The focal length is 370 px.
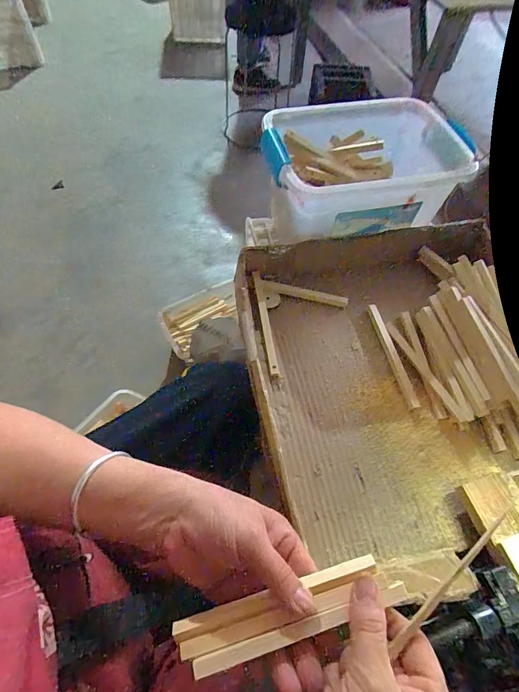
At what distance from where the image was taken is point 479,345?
470 millimetres

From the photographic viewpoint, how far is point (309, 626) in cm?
26.1

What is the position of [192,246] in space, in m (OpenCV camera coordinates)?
(-0.258, -0.383, 1.421)

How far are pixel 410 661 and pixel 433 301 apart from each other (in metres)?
0.41

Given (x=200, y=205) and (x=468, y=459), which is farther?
(x=200, y=205)

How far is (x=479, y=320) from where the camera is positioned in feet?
1.57

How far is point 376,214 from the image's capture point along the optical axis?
52.2 cm

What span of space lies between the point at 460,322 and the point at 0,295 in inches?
51.70

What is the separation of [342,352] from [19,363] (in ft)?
3.55

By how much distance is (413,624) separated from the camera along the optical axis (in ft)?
0.85

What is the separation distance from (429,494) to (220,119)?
2.47 m

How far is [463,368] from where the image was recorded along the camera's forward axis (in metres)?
0.47

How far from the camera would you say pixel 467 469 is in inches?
17.18

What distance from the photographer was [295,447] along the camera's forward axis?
0.43 m

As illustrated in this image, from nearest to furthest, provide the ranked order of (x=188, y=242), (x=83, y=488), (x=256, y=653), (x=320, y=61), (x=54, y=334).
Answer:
(x=256, y=653) → (x=83, y=488) → (x=54, y=334) → (x=188, y=242) → (x=320, y=61)

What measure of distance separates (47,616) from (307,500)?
0.824ft

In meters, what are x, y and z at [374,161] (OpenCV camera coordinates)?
(0.179, -0.288, 0.573)

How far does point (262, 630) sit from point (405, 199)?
513 mm

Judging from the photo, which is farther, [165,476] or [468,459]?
[468,459]

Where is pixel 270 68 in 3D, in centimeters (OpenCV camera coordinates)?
(6.3, -160.2, 212.3)

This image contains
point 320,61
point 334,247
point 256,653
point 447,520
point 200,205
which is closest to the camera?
point 256,653

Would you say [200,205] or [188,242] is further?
[200,205]

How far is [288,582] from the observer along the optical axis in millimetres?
264
